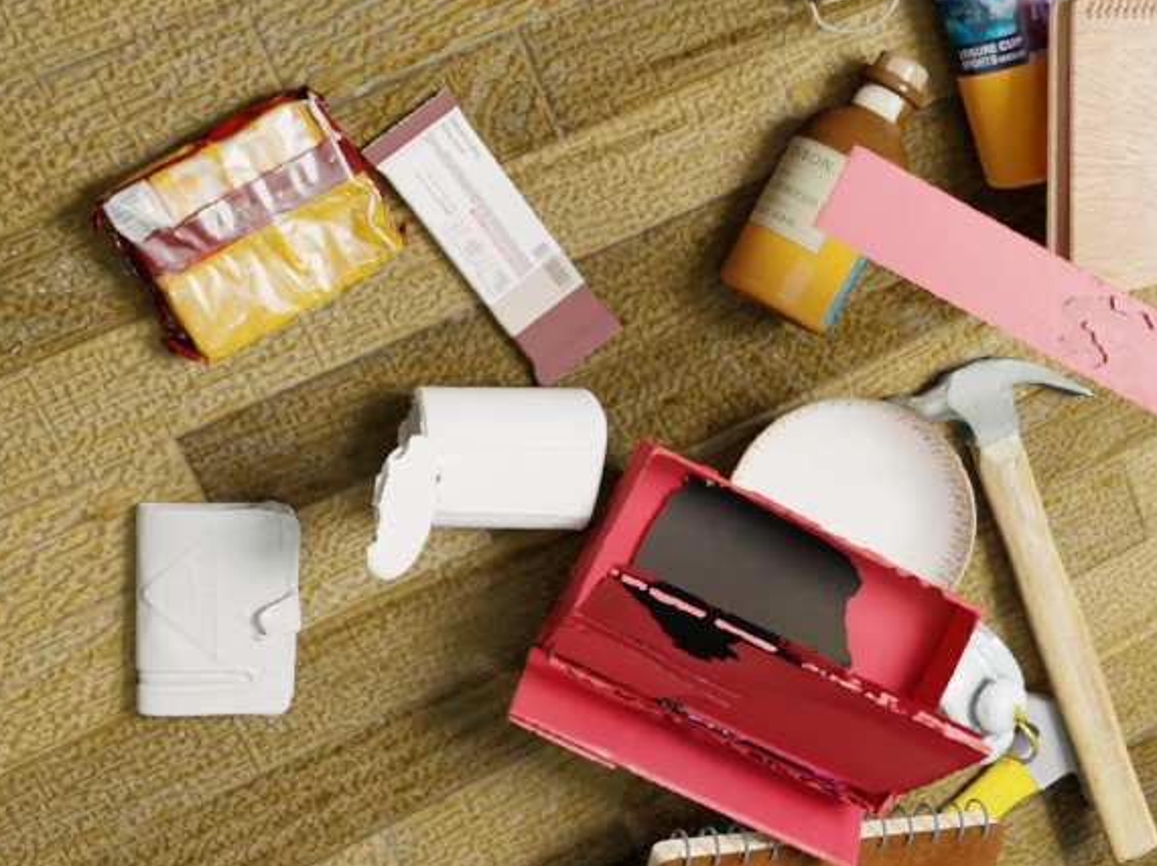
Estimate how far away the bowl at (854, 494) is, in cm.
106.8
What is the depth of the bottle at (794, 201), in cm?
102.6
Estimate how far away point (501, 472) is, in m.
0.913
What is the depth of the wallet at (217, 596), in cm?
97.4
